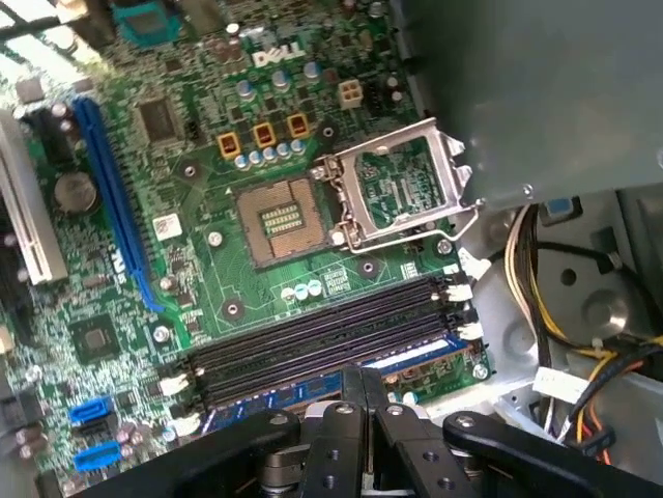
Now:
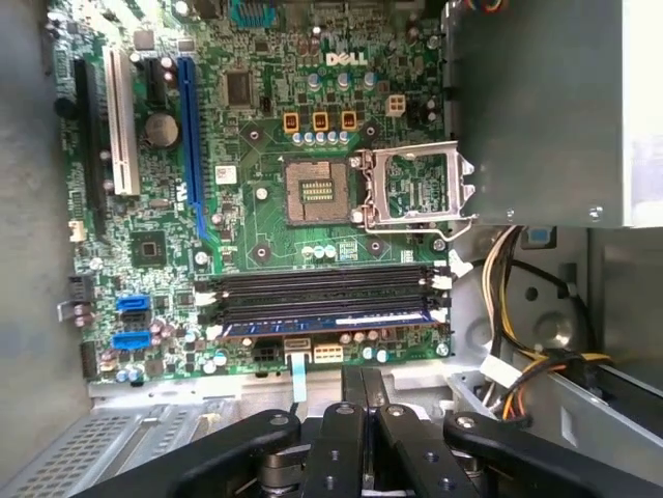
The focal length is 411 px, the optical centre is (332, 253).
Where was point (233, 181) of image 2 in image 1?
[178, 231]
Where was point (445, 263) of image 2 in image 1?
[457, 266]
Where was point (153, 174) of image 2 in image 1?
[80, 248]
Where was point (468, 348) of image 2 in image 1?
[510, 359]
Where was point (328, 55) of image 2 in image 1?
[256, 55]
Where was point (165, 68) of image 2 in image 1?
[59, 118]
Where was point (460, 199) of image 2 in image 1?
[456, 187]
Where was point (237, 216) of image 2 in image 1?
[193, 272]
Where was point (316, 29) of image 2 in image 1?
[232, 27]
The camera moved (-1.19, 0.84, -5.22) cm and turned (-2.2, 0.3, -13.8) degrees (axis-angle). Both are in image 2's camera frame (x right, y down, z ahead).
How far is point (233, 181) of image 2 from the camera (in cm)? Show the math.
In image 1: (178, 231)
Lens distortion: small
Corrected for the turn = (178, 231) rotated by (2.2, -0.3, 13.8) degrees = (187, 179)
Shift in x = 187 - 233 = -46 px
Pixels from centre = 187 - 332 = -145 px
Depth = (focal length × move right - pixels from centre × move ahead) / shift = (411 × (-1.19) - (-145) × (-5.22)) / (-46) = (-489.09 - 756.9) / (-46) = -1245.99 / (-46) = 27.1 cm
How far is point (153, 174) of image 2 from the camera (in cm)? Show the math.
In image 1: (80, 248)
Lens distortion: small
Corrected for the turn = (80, 248) rotated by (2.2, -0.3, 13.8) degrees = (86, 172)
Shift in x = 86 - 153 = -67 px
Pixels from centre = 86 - 332 = -246 px
Depth = (focal length × move right - pixels from centre × move ahead) / shift = (411 × (-1.19) - (-246) × (-5.22)) / (-67) = (-489.09 - 1284.12) / (-67) = -1773.21 / (-67) = 26.5 cm
